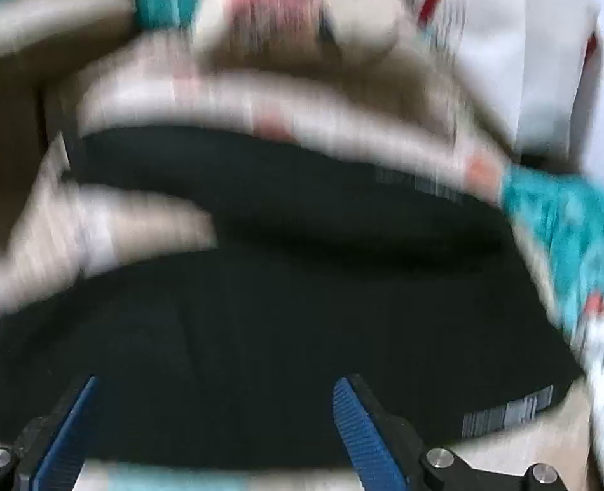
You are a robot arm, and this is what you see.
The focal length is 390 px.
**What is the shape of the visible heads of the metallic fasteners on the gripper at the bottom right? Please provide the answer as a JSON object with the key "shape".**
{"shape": "round"}

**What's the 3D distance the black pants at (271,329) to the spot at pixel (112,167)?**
19.8cm.

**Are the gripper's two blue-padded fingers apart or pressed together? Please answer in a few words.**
Apart, with a gap between them.

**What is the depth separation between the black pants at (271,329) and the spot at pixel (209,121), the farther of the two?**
16.6cm.

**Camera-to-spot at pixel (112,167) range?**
30.9cm.

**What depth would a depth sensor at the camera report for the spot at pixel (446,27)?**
62.2cm.

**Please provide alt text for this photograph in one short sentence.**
A robotic gripper is positioned over a dark garment spread on a light, patterned fabric surface.

